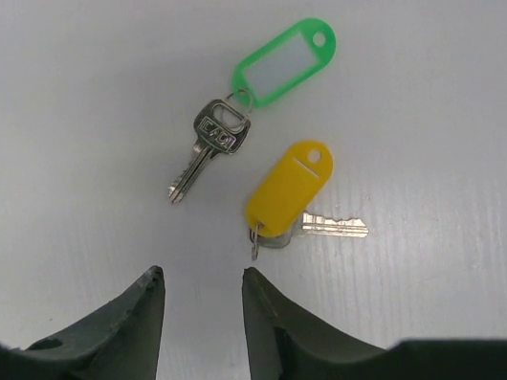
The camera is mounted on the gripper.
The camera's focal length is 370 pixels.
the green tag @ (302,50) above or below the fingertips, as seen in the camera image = above
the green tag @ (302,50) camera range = 0.162 meters
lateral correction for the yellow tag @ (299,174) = right
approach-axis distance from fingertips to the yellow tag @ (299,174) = 0.045 meters
